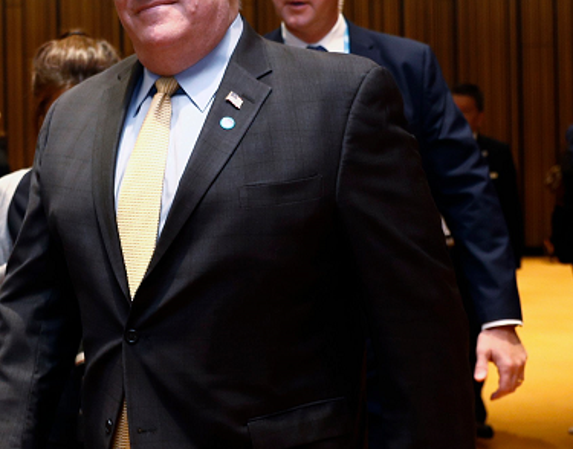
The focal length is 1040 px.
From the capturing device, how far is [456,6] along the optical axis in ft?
48.2

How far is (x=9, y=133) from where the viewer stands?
14513 mm

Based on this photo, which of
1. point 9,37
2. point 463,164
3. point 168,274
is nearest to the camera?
point 168,274

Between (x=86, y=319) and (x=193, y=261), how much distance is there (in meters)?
0.24

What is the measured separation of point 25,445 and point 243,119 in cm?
63

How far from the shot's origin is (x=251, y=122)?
1.57 metres

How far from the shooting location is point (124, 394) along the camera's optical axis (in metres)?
1.57

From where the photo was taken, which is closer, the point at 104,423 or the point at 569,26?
the point at 104,423

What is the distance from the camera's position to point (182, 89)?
168cm

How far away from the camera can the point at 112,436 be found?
5.24ft

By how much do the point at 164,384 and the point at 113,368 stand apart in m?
0.11

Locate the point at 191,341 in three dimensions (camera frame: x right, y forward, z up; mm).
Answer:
(-139, 1519, -172)

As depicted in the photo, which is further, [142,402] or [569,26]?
[569,26]

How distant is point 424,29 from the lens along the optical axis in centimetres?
1475

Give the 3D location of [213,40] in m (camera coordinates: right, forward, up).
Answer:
(-0.12, 1.67, 0.30)

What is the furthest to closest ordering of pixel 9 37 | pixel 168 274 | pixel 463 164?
pixel 9 37 → pixel 463 164 → pixel 168 274

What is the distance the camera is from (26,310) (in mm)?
1733

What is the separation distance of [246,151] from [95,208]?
0.26 m

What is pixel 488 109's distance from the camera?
577 inches

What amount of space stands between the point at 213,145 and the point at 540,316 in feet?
26.9

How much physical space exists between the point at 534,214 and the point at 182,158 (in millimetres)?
13530

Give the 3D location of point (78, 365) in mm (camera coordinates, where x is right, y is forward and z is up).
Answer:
(-487, 2418, -331)
